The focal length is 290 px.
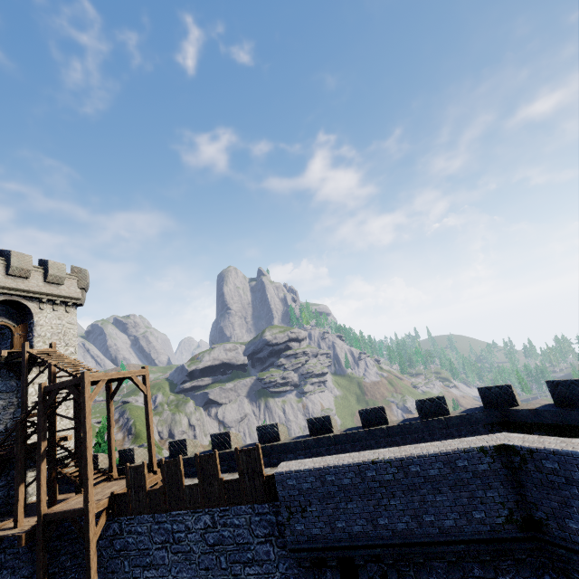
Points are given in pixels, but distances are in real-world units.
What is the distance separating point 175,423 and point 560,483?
8589 cm

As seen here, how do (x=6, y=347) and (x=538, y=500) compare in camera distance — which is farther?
(x=6, y=347)

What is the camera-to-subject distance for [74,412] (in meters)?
18.7

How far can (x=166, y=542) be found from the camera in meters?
12.8

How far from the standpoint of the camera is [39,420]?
14672 millimetres

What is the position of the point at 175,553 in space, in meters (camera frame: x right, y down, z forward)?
(-4.92, 11.44, 12.55)

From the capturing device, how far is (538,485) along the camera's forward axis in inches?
339

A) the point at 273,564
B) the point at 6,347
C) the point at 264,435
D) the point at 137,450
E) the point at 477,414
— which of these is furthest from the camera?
the point at 6,347

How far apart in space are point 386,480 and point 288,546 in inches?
177

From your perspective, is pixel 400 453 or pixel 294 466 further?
pixel 294 466

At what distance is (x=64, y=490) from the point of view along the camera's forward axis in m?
19.1

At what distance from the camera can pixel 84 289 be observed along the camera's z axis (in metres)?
26.2

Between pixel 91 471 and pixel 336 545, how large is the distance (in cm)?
1128

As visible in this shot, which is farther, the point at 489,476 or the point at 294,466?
the point at 294,466

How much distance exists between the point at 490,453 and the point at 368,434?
5.87 m

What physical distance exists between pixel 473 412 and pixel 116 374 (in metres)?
18.2

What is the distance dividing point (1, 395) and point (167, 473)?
14626 millimetres

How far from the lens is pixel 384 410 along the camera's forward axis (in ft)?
47.7

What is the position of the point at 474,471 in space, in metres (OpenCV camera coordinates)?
(6.06, 5.97, 9.48)

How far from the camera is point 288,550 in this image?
11234 mm

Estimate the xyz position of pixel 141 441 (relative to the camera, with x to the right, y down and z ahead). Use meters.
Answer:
(-32.80, 33.60, 64.19)

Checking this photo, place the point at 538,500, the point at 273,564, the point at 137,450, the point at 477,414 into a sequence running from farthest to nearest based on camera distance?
the point at 137,450
the point at 477,414
the point at 273,564
the point at 538,500

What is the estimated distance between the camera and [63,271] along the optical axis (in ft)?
79.7
